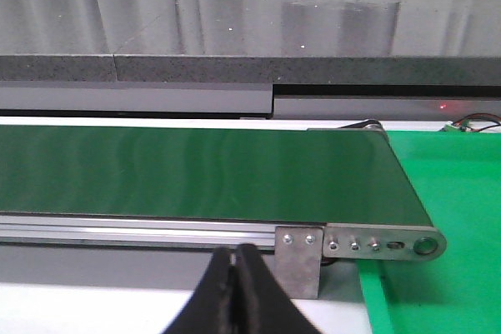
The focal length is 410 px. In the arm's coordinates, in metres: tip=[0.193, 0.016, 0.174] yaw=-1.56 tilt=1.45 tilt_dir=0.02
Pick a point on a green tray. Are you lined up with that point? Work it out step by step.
Green tray: pixel (435, 310)
Going straight down, the gripper lands: below the image
Error right in the image ≈ 0.131 m
Error up in the image ≈ 0.124 m
Image right, in the arm's axes = (cos(yaw), sin(yaw)) = (cos(-1.56), sin(-1.56)) = (0.011, -1.000)
Image up, in the arm's axes = (-sin(yaw), cos(yaw)) = (1.000, 0.011)
Move = error right × image right + error up × image up = 0.131 × (0.011, -1.000) + 0.124 × (1.000, 0.011) = (0.125, -0.130) m
New position = tip + move = (0.193, 0.016) + (0.125, -0.130) = (0.318, -0.114) m
Length of the move = √(0.125² + (-0.130)²) = 0.180 m
Lined up (within 0.02 m)? 0.180 ≥ 0.02, so no
